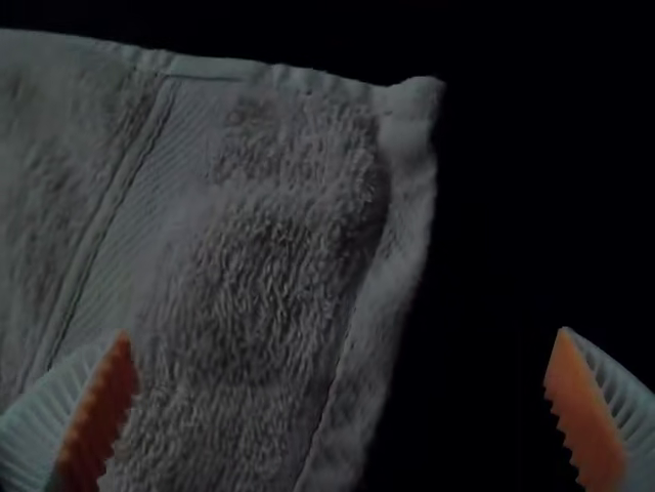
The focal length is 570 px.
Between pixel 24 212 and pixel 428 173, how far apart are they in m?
0.116

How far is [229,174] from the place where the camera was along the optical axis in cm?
14.0

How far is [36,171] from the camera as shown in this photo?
14.7cm

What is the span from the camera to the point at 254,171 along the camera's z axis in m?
0.140

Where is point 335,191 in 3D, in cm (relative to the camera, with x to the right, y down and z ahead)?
(0.0, -1.6, 13.5)

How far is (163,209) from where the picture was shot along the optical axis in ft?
0.455

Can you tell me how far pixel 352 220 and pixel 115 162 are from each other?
7.0cm

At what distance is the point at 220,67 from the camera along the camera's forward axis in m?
0.157

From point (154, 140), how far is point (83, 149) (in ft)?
0.078

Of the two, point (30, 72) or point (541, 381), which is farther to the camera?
point (30, 72)

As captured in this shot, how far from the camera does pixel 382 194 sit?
135 millimetres

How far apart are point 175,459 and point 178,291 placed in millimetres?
40

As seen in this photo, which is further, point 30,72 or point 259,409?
point 30,72

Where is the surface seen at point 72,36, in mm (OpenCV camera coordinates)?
(-97, -81, 170)

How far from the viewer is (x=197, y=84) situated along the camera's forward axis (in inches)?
6.07

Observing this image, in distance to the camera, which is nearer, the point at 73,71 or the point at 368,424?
the point at 368,424

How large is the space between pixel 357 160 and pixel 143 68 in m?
0.077

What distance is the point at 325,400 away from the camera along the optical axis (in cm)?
12.1

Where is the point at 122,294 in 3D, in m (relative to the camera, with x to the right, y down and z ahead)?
(-0.053, 0.009, 0.132)

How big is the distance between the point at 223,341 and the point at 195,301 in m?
0.012

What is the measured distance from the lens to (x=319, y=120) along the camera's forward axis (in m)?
0.145
